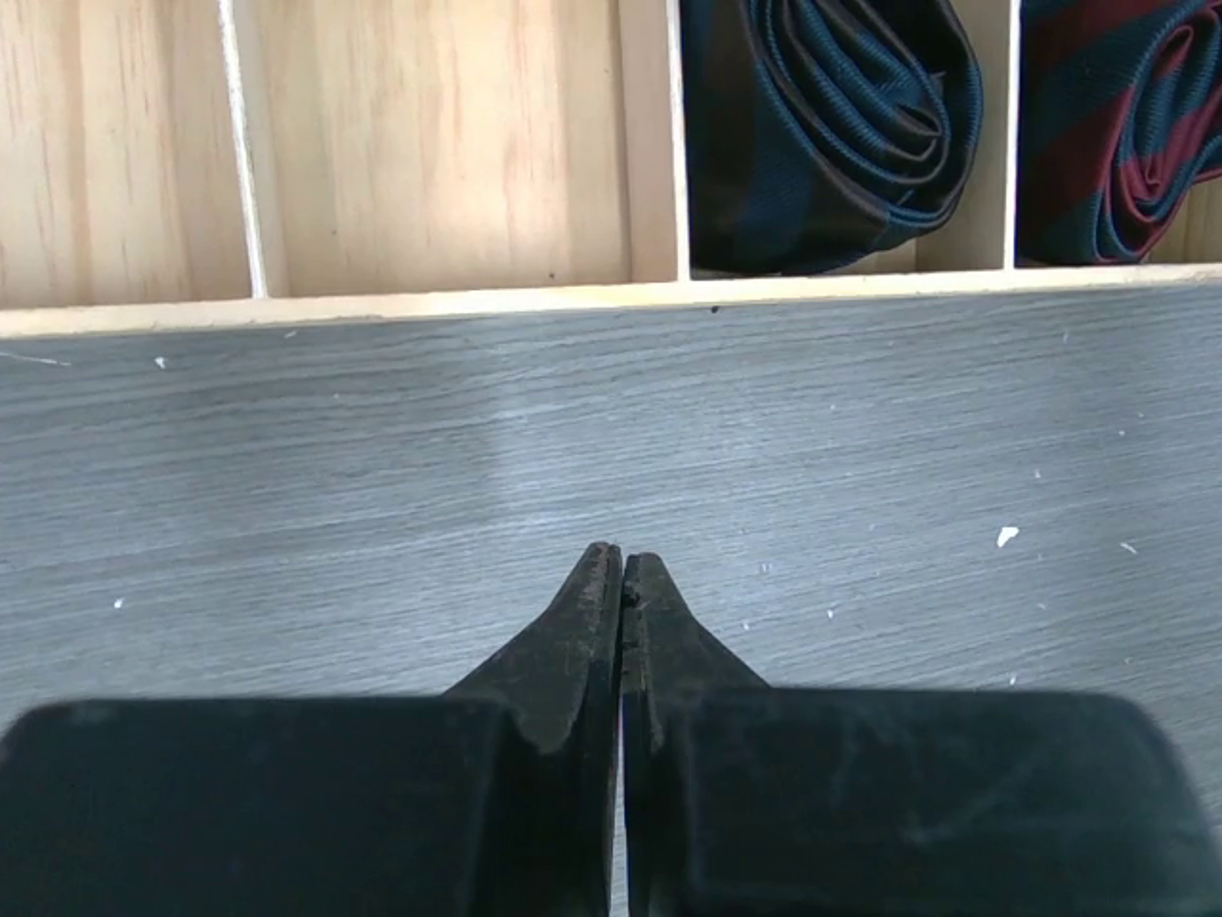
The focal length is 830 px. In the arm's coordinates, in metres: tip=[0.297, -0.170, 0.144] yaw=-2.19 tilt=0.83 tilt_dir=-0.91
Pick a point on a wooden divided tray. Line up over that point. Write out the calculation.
Wooden divided tray: pixel (432, 153)
Going straight down, the gripper lands at: (508, 485)
Gap right in the picture ≈ -0.023 m
Gap up in the picture ≈ 0.101 m
Picture right, in the arm's axes = (cos(yaw), sin(yaw)) = (cos(-2.19), sin(-2.19)) = (-0.580, -0.814)
Picture up, in the arm's axes = (-sin(yaw), cos(yaw)) = (0.814, -0.580)
Move = gap right × picture right + gap up × picture up = -0.023 × (-0.580, -0.814) + 0.101 × (0.814, -0.580) = (0.096, -0.040) m
New position = tip + move = (0.297, -0.170) + (0.096, -0.040) = (0.393, -0.210) m
Length of the move = √(0.096² + (-0.040)²) = 0.104 m
Already lined up (within 0.02 m)? 0.104 ≥ 0.02, so no
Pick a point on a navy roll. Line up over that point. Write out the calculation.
Navy roll: pixel (825, 113)
Going straight down, the gripper lands at: (508, 485)
Gap right in the picture ≈ 0.076 m
Gap up in the picture ≈ 0.105 m
Picture right, in the arm's axes = (cos(yaw), sin(yaw)) = (cos(-2.19), sin(-2.19)) = (-0.580, -0.814)
Picture up, in the arm's axes = (-sin(yaw), cos(yaw)) = (0.814, -0.580)
Move = gap right × picture right + gap up × picture up = 0.076 × (-0.580, -0.814) + 0.105 × (0.814, -0.580) = (0.041, -0.123) m
New position = tip + move = (0.297, -0.170) + (0.041, -0.123) = (0.338, -0.293) m
Length of the move = √(0.041² + (-0.123)²) = 0.130 m
Already lined up (within 0.02 m)? 0.130 ≥ 0.02, so no
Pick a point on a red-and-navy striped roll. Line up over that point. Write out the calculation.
Red-and-navy striped roll: pixel (1161, 113)
Going straight down, the gripper lands at: (508, 485)
Gap right in the picture ≈ 0.188 m
Gap up in the picture ≈ 0.114 m
Picture right, in the arm's axes = (cos(yaw), sin(yaw)) = (cos(-2.19), sin(-2.19)) = (-0.580, -0.814)
Picture up, in the arm's axes = (-sin(yaw), cos(yaw)) = (0.814, -0.580)
Move = gap right × picture right + gap up × picture up = 0.188 × (-0.580, -0.814) + 0.114 × (0.814, -0.580) = (-0.016, -0.219) m
New position = tip + move = (0.297, -0.170) + (-0.016, -0.219) = (0.281, -0.389) m
Length of the move = √((-0.016)² + (-0.219)²) = 0.220 m
Already lined up (within 0.02 m)? 0.220 ≥ 0.02, so no
